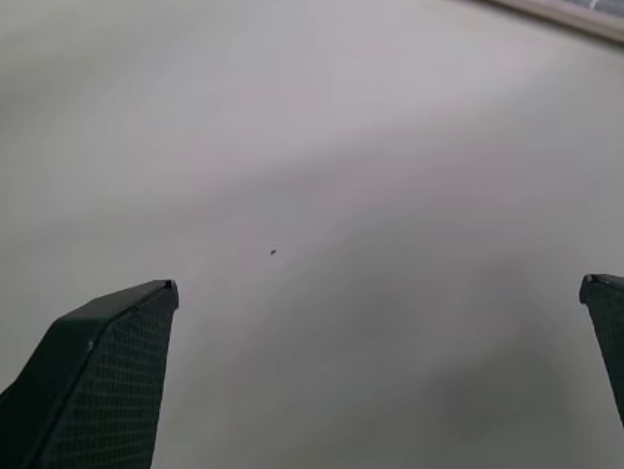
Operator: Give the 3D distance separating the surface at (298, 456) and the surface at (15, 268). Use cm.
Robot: 11.7 cm
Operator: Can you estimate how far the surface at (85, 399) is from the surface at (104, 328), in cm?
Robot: 1.1 cm
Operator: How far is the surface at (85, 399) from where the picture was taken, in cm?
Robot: 6.5 cm
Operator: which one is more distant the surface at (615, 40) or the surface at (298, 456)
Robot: the surface at (615, 40)
